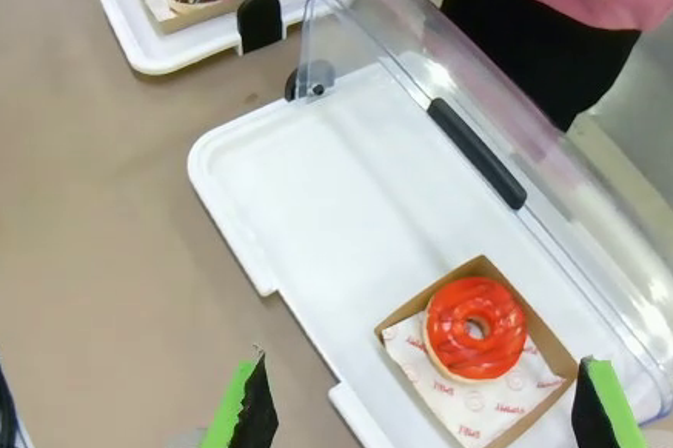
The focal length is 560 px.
**Question:** With the gripper at the image centre, which of its sides is more likely to bump the brown box near (553, 351), right or left?
Options: left | right
**Answer:** right

**Question:** Compared with the right side of the image, does the left side show less or more of the red glazed donut?
Options: more | less
**Answer:** less

